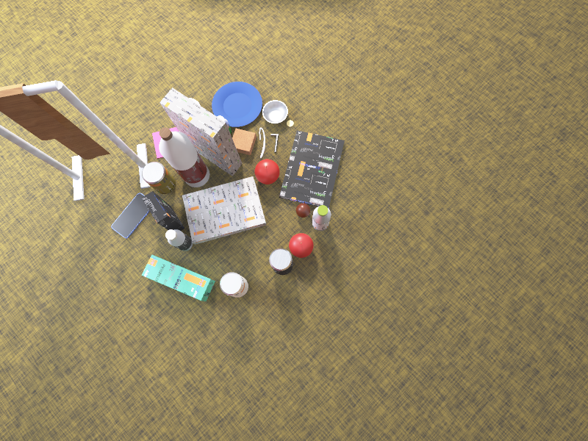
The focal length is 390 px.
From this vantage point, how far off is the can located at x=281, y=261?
approximately 3.6 feet
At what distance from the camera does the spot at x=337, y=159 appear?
approximately 4.2 feet
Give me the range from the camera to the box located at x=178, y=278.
approximately 3.8 feet
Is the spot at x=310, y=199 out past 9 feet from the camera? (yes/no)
no
